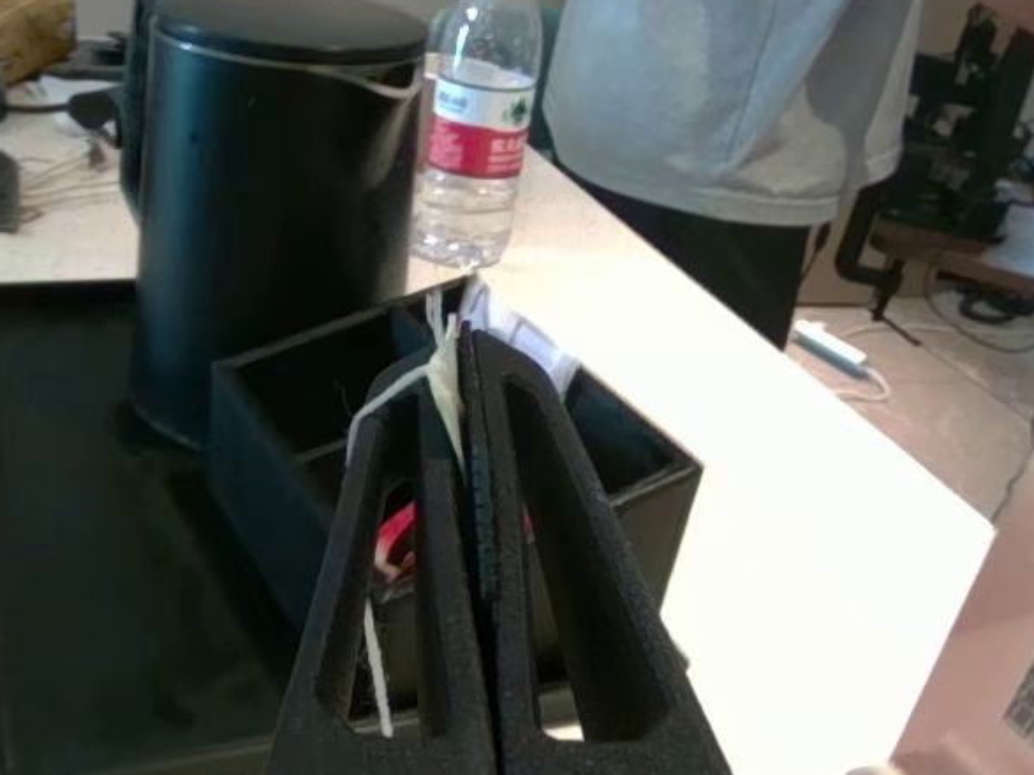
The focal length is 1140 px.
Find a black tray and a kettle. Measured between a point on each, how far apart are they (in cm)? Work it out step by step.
Black tray: at (138, 634), depth ≈ 41.7 cm
Kettle: at (270, 71), depth ≈ 44.5 cm
Offset across the image ≈ 22.0 cm
Depth offset = 44.5 - 41.7 = 2.8 cm
Straight-line distance = sqrt(offset across the image^2 + depth offset^2) = sqrt(22.0^2 + 2.8^2) = 22.2 cm
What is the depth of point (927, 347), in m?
2.591
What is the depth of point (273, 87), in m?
0.448
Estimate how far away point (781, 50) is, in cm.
96.7
